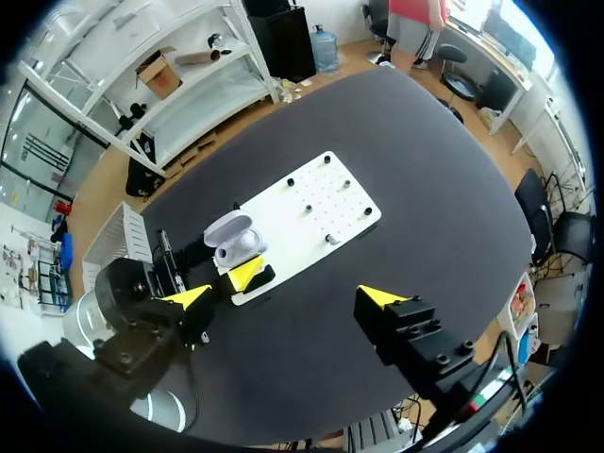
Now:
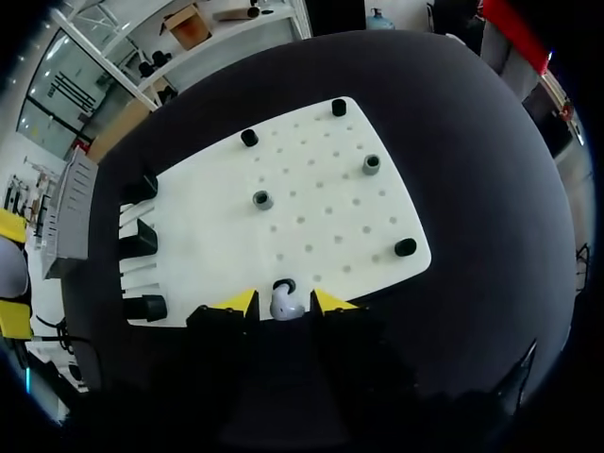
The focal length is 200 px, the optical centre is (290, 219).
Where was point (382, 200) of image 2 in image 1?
[355, 196]
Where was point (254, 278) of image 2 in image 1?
[314, 240]
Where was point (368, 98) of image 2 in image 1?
[338, 148]
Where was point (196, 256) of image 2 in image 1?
[283, 241]
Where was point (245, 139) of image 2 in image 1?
[289, 183]
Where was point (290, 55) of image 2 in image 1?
[286, 121]
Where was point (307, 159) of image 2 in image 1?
[320, 187]
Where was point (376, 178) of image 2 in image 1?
[350, 188]
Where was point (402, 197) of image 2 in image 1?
[362, 193]
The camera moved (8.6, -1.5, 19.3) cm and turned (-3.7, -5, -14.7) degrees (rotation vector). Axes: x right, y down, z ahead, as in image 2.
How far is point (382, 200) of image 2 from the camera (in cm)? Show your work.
Match in image 1: (355, 196)
Lens distortion: too large to triangulate
Estimated depth: about 12.6 cm
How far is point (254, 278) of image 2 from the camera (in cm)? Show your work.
Match in image 1: (314, 240)
Lens distortion: small
Without the rotation = (314, 240) rotated by (3.7, 5, 14.7) degrees = (327, 235)
Shift in x = 327 - 254 = 73 px
Pixels from centre = 327 - 290 = 37 px
Depth = (focal length * move right - pixels from centre * move ahead) / shift = (200 * 8.6 - 37 * 19.3) / 73 = (1720 - 714.1) / 73 = 1005.9 / 73 = 13.8 cm
